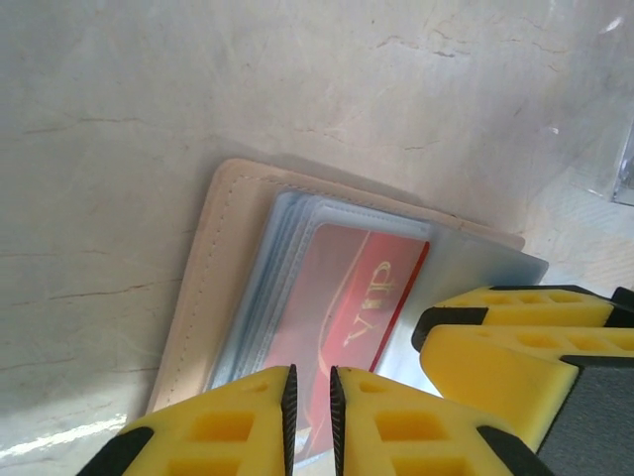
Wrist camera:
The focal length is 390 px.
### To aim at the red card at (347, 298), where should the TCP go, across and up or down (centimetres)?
right: 1.0 centimetres, up: 0.5 centimetres

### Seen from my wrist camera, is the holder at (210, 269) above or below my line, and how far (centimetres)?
up: 2.7 centimetres

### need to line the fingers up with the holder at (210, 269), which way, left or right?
left

